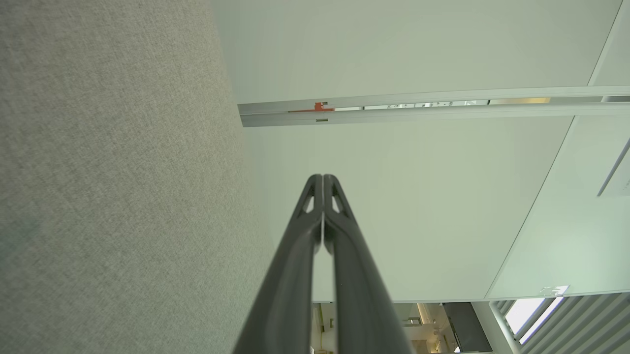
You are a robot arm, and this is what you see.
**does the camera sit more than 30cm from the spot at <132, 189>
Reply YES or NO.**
NO

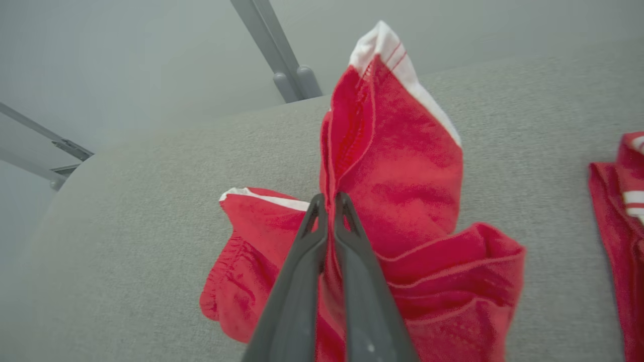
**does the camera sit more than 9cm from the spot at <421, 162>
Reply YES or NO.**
YES

